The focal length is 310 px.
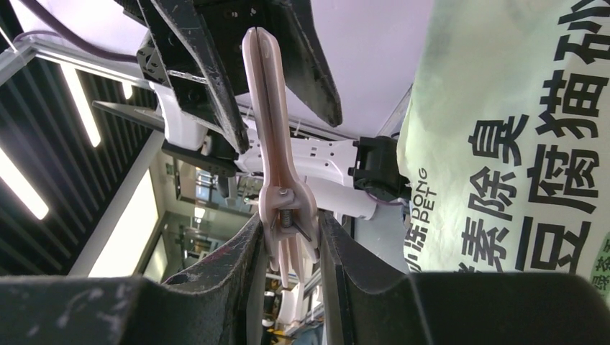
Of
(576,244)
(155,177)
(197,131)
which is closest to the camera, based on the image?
(576,244)

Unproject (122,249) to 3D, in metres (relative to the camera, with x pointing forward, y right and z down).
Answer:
(3.902, -2.310, 0.951)

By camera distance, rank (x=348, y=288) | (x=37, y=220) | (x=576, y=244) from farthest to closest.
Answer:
(x=37, y=220)
(x=576, y=244)
(x=348, y=288)

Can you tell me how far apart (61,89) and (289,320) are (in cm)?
282.4

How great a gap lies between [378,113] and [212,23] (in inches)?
27.21

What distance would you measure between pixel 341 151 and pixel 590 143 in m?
0.366

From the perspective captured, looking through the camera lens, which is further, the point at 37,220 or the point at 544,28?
the point at 37,220

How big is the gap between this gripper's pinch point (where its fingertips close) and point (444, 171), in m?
0.085

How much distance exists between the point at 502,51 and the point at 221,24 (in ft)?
0.470

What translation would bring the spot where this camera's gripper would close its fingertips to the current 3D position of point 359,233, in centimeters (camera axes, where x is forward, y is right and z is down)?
(65.7, 14.4, 13.3)

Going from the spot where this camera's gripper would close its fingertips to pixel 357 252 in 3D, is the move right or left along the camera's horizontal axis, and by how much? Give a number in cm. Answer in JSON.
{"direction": "right", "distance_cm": 2.0}

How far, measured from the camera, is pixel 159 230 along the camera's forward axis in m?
4.357

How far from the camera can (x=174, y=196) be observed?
434.2 centimetres

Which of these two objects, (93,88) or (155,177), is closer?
(93,88)

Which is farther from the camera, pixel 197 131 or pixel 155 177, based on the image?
pixel 155 177

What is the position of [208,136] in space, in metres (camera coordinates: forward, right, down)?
(0.502, -0.155, -0.061)

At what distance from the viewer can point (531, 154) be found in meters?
0.133

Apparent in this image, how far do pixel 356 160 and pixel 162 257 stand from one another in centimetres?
459.7

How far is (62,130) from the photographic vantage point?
2.775 m

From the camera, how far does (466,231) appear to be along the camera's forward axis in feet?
0.525

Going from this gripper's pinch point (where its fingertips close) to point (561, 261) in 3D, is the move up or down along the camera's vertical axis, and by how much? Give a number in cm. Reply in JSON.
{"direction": "down", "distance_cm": 1.8}

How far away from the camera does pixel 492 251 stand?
0.490ft

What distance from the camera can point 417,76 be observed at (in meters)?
0.170

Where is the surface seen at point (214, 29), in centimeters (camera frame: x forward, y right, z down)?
(17.0, -5.0, -8.0)

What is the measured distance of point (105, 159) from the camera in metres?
3.458

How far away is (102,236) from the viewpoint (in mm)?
3570

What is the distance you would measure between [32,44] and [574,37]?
3.262 feet
